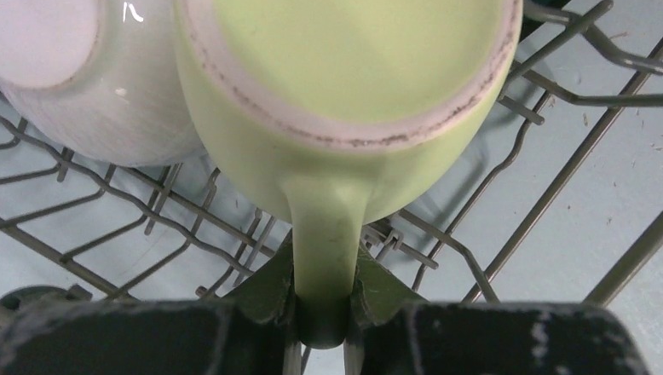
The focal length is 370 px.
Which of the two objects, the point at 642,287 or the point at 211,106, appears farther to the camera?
the point at 642,287

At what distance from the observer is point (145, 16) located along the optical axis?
4.96 inches

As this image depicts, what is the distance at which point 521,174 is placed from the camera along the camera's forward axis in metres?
0.178

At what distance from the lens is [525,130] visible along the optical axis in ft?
0.557

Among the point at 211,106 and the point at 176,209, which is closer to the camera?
the point at 211,106

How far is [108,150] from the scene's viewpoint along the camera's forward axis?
0.150 meters

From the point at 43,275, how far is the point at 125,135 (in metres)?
0.164

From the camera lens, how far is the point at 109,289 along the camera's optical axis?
15.8cm

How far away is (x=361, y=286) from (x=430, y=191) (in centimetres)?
11.2

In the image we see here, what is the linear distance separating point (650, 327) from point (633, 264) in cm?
14.0

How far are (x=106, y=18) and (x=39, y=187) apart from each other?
6.11 inches

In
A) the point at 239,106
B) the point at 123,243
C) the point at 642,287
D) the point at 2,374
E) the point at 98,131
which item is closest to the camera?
the point at 2,374

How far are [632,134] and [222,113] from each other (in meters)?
0.190

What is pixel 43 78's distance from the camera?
0.418 ft

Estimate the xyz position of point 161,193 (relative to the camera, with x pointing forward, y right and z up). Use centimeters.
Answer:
(20.4, -9.5, -0.3)

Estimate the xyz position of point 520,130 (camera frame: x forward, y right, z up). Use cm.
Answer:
(17.1, 8.8, 2.6)

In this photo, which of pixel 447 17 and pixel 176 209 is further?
pixel 176 209

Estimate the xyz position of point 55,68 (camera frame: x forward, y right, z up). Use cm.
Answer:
(12.6, -9.6, 4.1)

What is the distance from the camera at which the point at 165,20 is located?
0.129 metres

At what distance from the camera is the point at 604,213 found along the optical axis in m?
0.176

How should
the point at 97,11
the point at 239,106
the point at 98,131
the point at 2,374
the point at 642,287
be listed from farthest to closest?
the point at 642,287
the point at 98,131
the point at 97,11
the point at 239,106
the point at 2,374

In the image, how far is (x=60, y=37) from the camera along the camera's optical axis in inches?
4.80

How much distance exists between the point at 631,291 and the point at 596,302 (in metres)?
0.125
